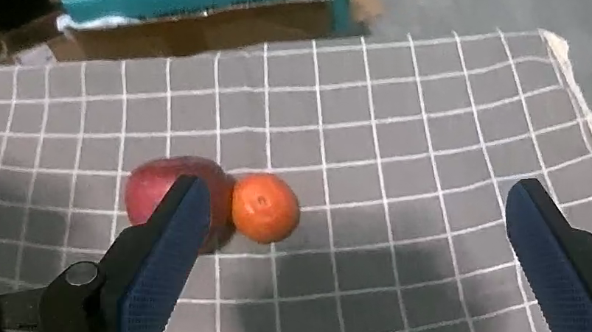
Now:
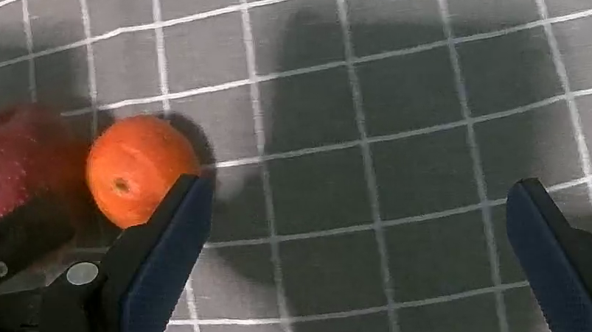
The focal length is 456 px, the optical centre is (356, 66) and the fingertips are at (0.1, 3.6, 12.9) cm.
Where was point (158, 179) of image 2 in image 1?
[283, 200]
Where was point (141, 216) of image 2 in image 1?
[269, 219]
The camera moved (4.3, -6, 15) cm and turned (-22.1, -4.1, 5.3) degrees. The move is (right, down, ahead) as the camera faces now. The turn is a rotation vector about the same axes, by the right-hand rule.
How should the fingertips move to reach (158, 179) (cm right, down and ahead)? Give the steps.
In image 1: (283, 200)
Lens distortion: too large to triangulate
Depth ~ 14.1 cm
Right of the camera ~ -6.7 cm
Down from the camera ~ 3.8 cm
From the fingertips = (right, down, depth) - fingertips = (-6.7, 3.8, 14.1) - (0.1, 3.6, 12.9) = (-6.8, 0.2, 1.2) cm
Between the fingers? no
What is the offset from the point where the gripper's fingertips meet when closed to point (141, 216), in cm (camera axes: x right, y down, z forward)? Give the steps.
In image 1: (269, 219)
Lens distortion: noticeable, but triangulation still works here
Without the rotation = (269, 219) rotated by (22.1, 4.1, -5.3) degrees = (312, 43)
Shift in y = 43 - 216 = -173 px
Pixels from centre = 43 - 66 = -23 px
Depth = (focal length * move down - pixels from centre * move ahead) / shift = (456 * (-6) - (-23) * 15) / (-173) = (-2736 - (-345)) / (-173) = -2391 / (-173) = 13.8 cm
Right of the camera ~ -7.4 cm
Down from the camera ~ 5.2 cm
From the fingertips = (right, down, depth) - fingertips = (-7.4, 5.2, 13.8) - (0.1, 3.6, 12.9) = (-7.5, 1.6, 0.9) cm
Between the fingers? no
